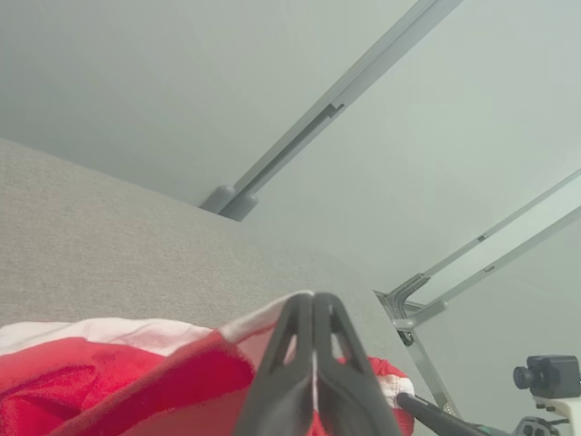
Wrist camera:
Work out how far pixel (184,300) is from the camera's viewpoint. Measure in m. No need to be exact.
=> Estimated at 0.4 m.
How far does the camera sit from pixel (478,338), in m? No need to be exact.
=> 1.3 m from the camera.
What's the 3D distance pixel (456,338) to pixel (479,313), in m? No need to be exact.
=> Just about 0.1 m.
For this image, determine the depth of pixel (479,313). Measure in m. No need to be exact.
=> Close to 1.3 m.
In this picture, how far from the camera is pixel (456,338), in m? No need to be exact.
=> It's about 1.4 m away.
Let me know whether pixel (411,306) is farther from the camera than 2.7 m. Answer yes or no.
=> no
